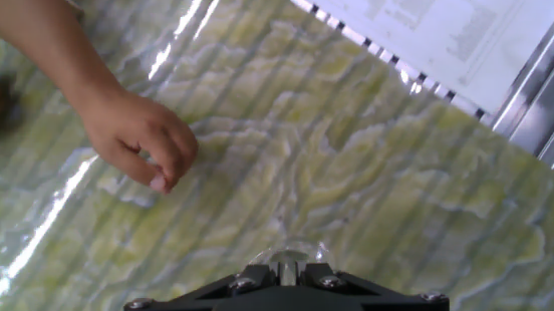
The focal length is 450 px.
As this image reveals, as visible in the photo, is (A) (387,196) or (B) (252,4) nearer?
(A) (387,196)

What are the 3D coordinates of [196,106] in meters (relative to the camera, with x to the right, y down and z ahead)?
(-0.104, -0.063, 0.586)

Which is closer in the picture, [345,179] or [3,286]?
[345,179]

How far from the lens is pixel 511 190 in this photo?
1.710 ft

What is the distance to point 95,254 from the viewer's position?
0.596 metres

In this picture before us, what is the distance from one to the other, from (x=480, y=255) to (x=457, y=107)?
175mm

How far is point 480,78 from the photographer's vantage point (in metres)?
0.532

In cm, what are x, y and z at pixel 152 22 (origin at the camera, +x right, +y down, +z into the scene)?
(-16.4, -17.5, 60.1)

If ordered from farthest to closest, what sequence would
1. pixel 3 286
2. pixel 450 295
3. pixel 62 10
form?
pixel 3 286
pixel 450 295
pixel 62 10

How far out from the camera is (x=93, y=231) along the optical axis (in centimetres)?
59.9

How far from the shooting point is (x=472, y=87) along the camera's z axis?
533mm

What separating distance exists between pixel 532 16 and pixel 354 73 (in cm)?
21.9

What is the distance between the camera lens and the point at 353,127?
55.3cm

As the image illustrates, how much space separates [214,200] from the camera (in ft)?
1.890

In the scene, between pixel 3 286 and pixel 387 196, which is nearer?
pixel 387 196

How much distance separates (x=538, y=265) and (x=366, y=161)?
0.745 ft

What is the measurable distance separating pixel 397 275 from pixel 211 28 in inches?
15.18

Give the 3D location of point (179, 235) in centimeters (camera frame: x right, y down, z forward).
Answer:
(-12.3, 10.0, 58.1)

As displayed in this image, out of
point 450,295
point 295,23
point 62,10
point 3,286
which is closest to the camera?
point 62,10

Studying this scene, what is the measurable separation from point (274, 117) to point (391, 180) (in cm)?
16.4

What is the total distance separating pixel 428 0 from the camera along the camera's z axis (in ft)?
1.789

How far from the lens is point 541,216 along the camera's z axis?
51.5 centimetres

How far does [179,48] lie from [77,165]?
202mm
